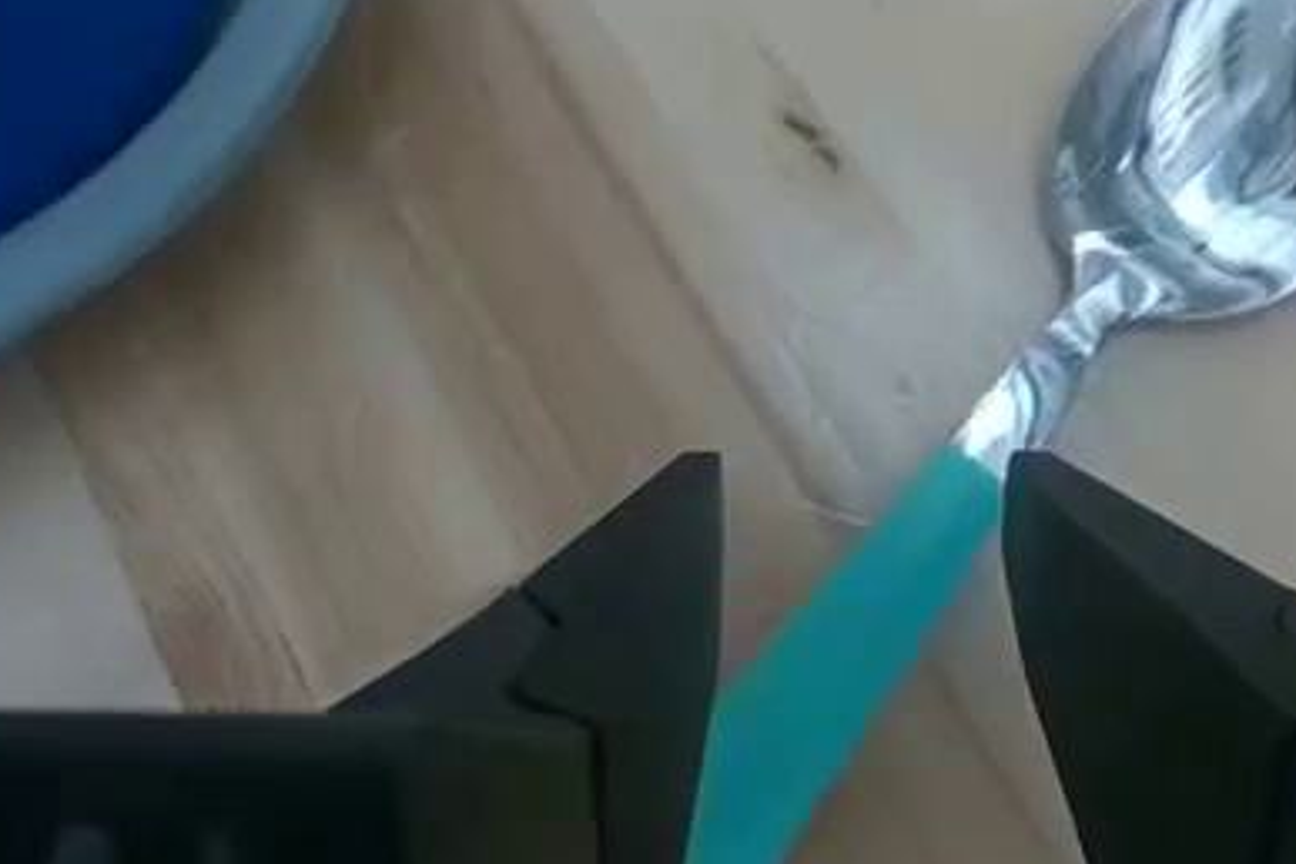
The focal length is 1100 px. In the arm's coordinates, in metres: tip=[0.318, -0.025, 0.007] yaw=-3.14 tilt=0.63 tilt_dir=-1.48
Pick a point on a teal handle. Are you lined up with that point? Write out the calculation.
Teal handle: at (865, 574)
Going straight down, the gripper lands at: (858, 510)
Offset right in the image ≈ 0.000 m
Offset up in the image ≈ -0.007 m
Image right, in the arm's axes = (cos(yaw), sin(yaw)) = (cos(-3.14), sin(-3.14)) = (-1.000, -0.002)
Image up, in the arm's axes = (-sin(yaw), cos(yaw)) = (0.002, -1.000)
Move = offset right × image right + offset up × image up = 0.000 × (-1.000, -0.002) + (-0.007) × (0.002, -1.000) = (0.000, 0.007) m
Goal = tip + move = (0.318, -0.025) + (0.000, 0.007) = (0.318, -0.018) m
Length of the move = √(0.000² + 0.007²) = 0.007 m
Lined up (within 0.02 m)? 0.007 < 0.02, so yes
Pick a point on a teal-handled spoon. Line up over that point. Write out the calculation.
Teal-handled spoon: at (1257, 95)
Going straight down, the gripper lands at: (858, 510)
Offset right in the image ≈ 0.050 m
Offset up in the image ≈ 0.051 m
Image right, in the arm's axes = (cos(yaw), sin(yaw)) = (cos(-3.14), sin(-3.14)) = (-1.000, -0.002)
Image up, in the arm's axes = (-sin(yaw), cos(yaw)) = (0.002, -1.000)
Move = offset right × image right + offset up × image up = 0.050 × (-1.000, -0.002) + 0.051 × (0.002, -1.000) = (-0.050, -0.051) m
Goal = tip + move = (0.318, -0.025) + (-0.050, -0.051) = (0.268, -0.076) m
Length of the move = √((-0.050)² + (-0.051)²) = 0.071 m
Lined up to begin with (within 0.02 m)? 0.071 ≥ 0.02, so no
